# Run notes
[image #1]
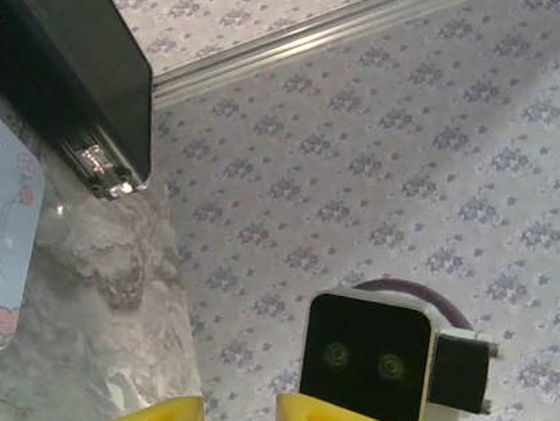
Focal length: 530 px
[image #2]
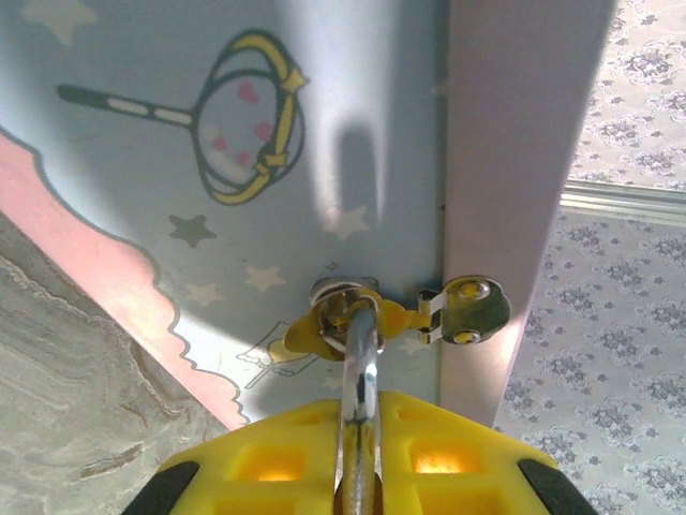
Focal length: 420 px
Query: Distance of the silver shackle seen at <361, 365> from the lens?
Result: ~6.5 centimetres
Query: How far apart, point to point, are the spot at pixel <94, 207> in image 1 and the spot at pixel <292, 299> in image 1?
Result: ~36.0 centimetres
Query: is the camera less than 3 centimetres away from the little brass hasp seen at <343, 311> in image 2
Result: no
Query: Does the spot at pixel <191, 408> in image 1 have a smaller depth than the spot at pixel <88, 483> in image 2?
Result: yes
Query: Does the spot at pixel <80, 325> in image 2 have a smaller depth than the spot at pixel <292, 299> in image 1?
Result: yes
